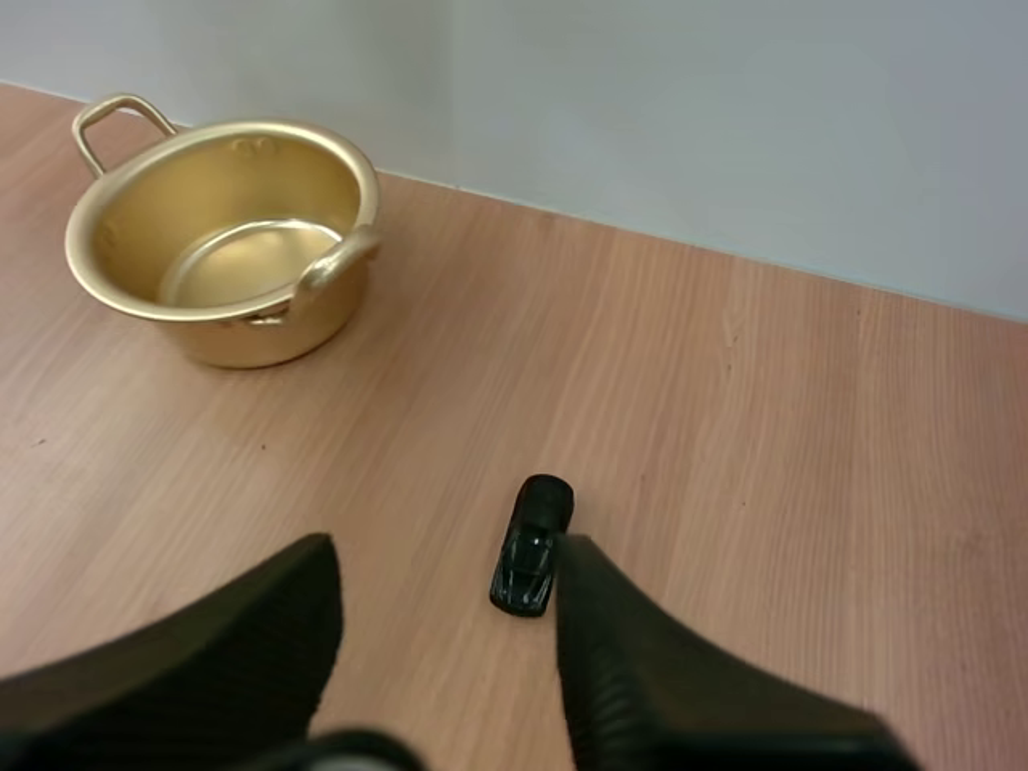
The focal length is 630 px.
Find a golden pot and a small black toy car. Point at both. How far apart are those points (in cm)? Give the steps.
Golden pot: at (230, 236), depth: about 41.4 cm
Small black toy car: at (522, 579), depth: about 28.3 cm
Offset across the image: about 27.1 cm
Depth offset = 41.4 - 28.3 = 13.1 cm
Total distance = sqrt(offset across the image^2 + depth offset^2) = sqrt(27.1^2 + 13.1^2) = 30.1 cm
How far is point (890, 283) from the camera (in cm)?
40.3
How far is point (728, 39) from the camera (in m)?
0.32
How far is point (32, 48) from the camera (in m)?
0.48
